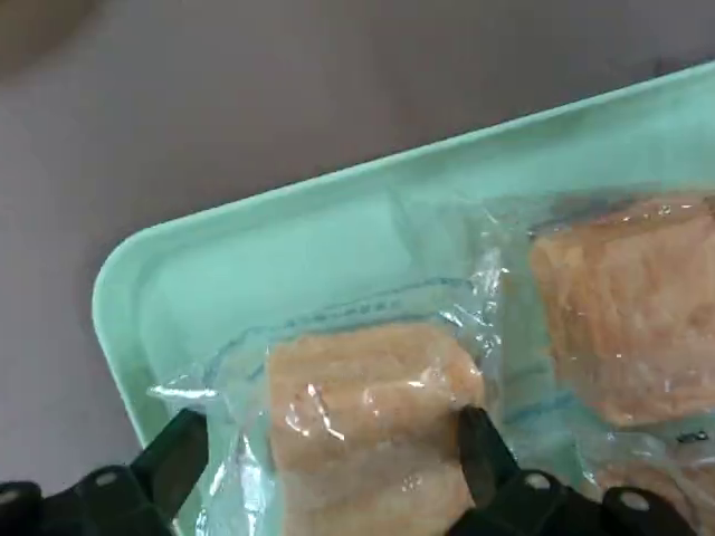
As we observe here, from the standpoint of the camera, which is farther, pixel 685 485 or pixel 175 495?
pixel 685 485

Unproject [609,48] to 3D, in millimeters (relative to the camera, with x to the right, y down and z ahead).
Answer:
(101, -91, 173)

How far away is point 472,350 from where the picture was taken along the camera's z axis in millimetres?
169

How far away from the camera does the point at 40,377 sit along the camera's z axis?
181 mm

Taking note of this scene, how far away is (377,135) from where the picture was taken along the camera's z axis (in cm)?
17.4

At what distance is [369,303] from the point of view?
0.178 meters

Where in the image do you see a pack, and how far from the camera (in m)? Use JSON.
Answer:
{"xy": [369, 385], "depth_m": 0.138}

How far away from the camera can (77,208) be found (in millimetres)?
173

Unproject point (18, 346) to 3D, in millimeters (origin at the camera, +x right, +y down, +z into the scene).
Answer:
(-142, 30, 179)

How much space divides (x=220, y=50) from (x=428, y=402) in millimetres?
152

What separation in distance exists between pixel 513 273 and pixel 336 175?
0.083 metres

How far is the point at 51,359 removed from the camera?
0.180 metres

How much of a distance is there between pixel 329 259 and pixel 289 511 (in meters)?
0.092

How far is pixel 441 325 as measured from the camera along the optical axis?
158 millimetres

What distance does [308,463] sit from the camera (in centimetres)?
13.7

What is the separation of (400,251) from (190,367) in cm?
9.9

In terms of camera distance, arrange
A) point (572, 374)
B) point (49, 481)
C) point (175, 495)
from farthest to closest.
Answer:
point (49, 481), point (572, 374), point (175, 495)
